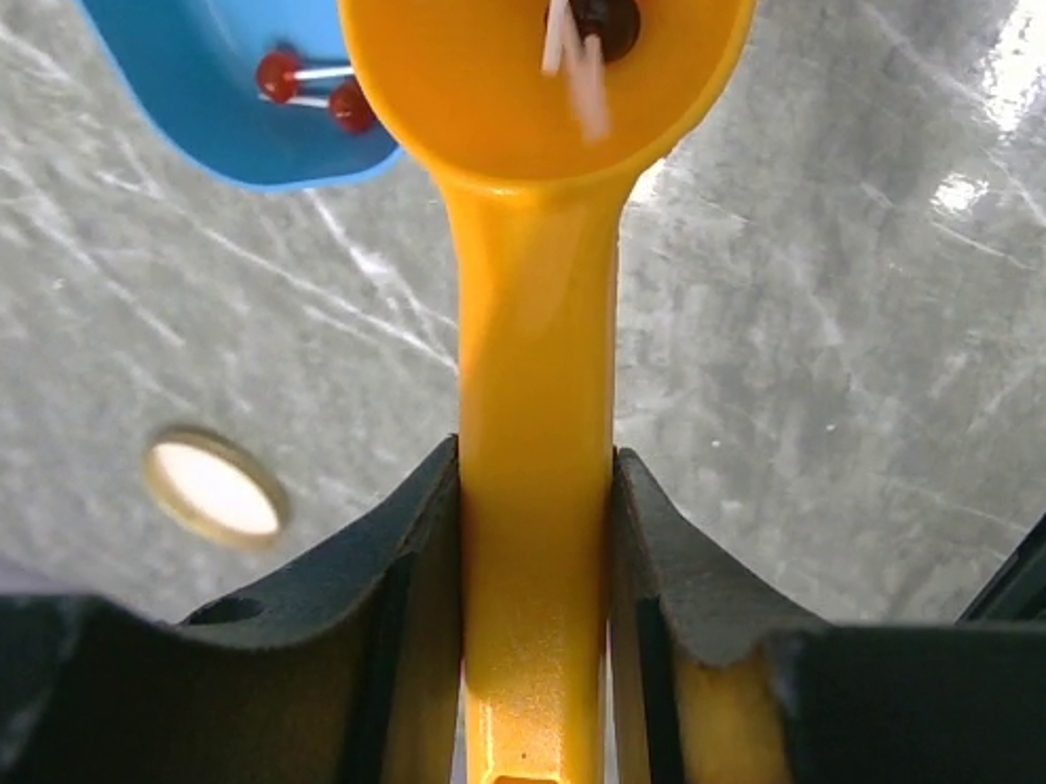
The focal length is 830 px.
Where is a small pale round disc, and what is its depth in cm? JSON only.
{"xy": [203, 478], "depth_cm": 45.1}
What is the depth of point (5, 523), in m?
0.588
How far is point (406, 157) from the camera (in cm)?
28.0
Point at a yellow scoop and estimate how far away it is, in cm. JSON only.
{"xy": [446, 62], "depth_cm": 12.2}
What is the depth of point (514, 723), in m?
0.129
